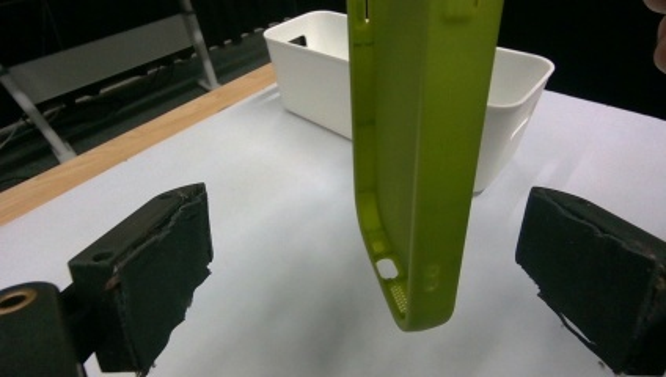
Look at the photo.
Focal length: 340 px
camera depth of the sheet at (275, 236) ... 28.8 cm
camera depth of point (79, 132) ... 162.6 cm
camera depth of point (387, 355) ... 21.5 cm
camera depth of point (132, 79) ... 192.0 cm
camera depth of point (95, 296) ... 5.9 cm
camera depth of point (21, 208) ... 35.9 cm
